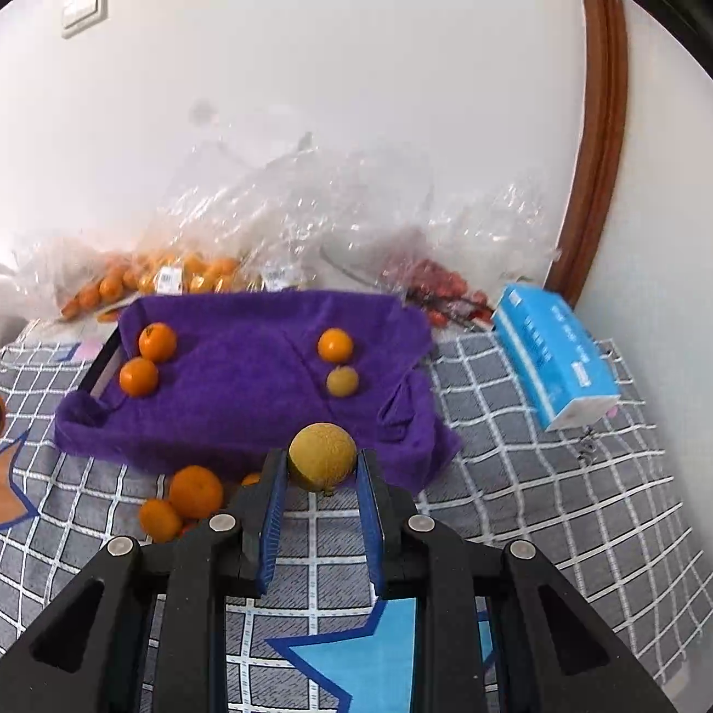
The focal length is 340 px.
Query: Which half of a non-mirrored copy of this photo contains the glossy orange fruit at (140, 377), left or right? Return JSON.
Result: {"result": "left"}
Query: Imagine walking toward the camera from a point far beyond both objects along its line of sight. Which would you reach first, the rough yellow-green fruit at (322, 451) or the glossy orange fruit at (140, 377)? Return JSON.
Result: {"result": "the glossy orange fruit"}
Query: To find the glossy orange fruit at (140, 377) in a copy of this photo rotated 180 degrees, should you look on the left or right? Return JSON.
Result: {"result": "right"}
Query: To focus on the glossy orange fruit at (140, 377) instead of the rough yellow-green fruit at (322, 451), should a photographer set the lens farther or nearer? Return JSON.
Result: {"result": "farther"}
